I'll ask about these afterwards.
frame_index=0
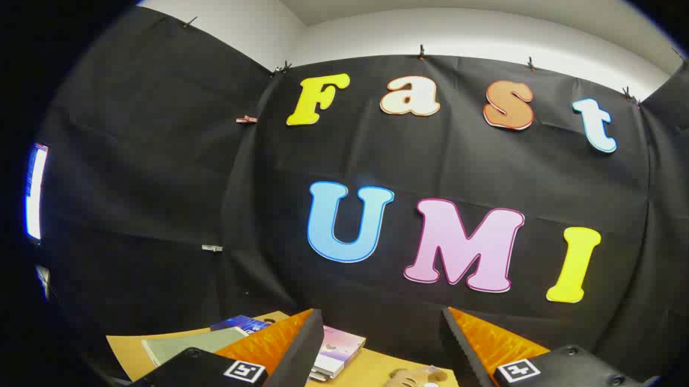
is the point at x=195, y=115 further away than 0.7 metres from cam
yep
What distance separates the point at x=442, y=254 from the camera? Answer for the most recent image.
about 0.69 metres
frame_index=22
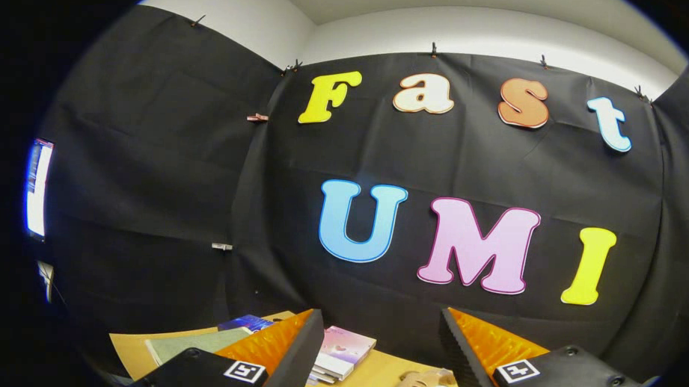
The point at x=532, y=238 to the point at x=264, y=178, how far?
about 1.17 metres
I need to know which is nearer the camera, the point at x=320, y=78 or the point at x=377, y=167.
the point at x=377, y=167
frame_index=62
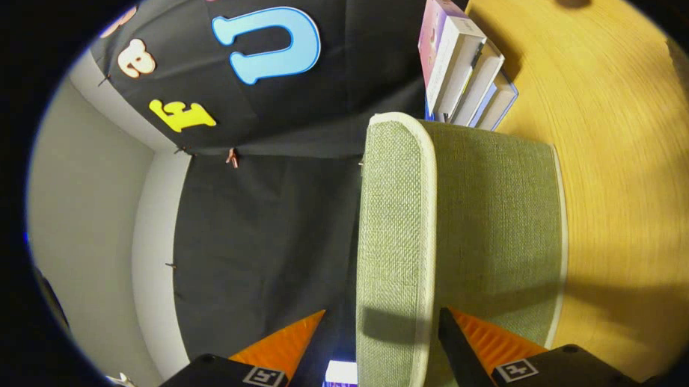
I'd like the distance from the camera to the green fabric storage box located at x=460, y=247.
about 0.15 metres
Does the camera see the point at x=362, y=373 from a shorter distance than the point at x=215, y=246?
yep
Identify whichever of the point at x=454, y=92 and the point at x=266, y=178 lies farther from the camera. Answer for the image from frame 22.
the point at x=266, y=178
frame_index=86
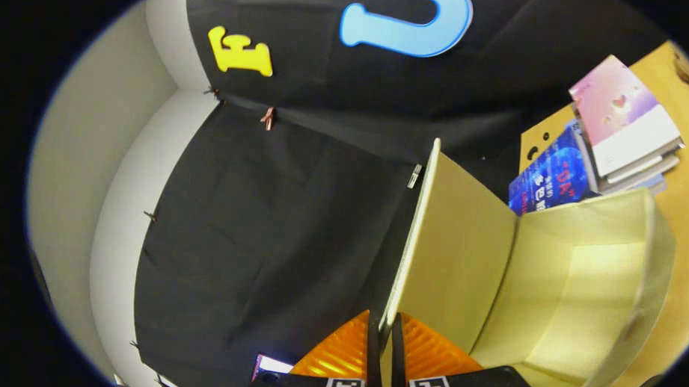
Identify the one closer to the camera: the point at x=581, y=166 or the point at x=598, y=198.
the point at x=598, y=198
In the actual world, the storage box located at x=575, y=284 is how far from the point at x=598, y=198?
about 0.20 metres
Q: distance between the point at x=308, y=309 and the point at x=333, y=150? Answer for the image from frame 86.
about 0.75 metres
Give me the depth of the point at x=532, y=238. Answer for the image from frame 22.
about 0.55 metres
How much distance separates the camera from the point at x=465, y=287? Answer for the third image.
about 0.15 metres
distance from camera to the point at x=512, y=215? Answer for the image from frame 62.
about 0.16 metres
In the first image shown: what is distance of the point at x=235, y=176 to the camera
about 1.18 metres
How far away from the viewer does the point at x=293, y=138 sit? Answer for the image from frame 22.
about 1.15 metres
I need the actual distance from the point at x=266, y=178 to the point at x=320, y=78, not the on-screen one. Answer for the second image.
about 0.67 metres
